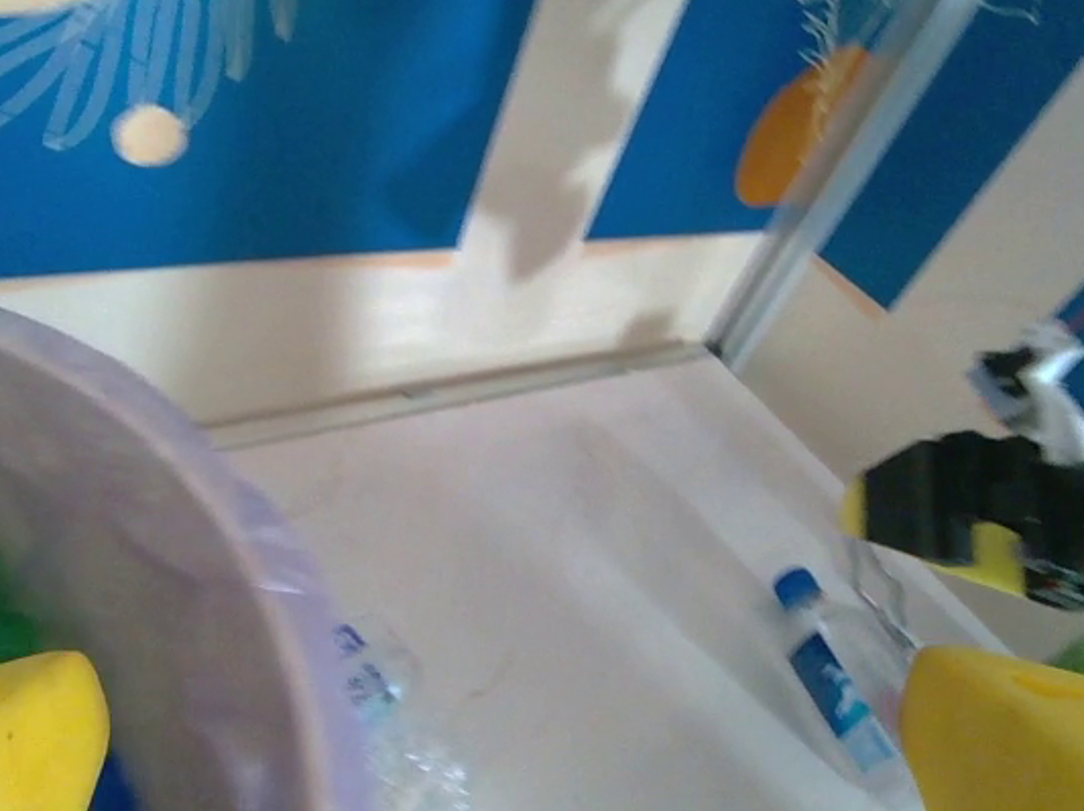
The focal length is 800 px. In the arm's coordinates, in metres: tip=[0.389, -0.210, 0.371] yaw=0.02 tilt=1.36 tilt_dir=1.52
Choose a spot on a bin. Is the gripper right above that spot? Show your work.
Bin: pixel (141, 498)
Spot straight below the gripper: below the picture
Gap right in the picture ~ -0.064 m
Gap up in the picture ~ 0.072 m
Picture right, in the arm's axes = (cos(yaw), sin(yaw)) = (cos(0.02), sin(0.02)) = (1.000, 0.020)
Picture up, in the arm's axes = (-sin(yaw), cos(yaw)) = (-0.020, 1.000)
Move = gap right * picture right + gap up * picture up = -0.064 * (1.000, 0.020) + 0.072 * (-0.020, 1.000) = (-0.065, 0.071) m
New position = tip + move = (0.389, -0.210) + (-0.065, 0.071) = (0.324, -0.139) m
Length of the move = sqrt((-0.065)**2 + 0.071**2) = 0.096 m
Lined up (within 0.02 m)? 0.096 >= 0.02, so no
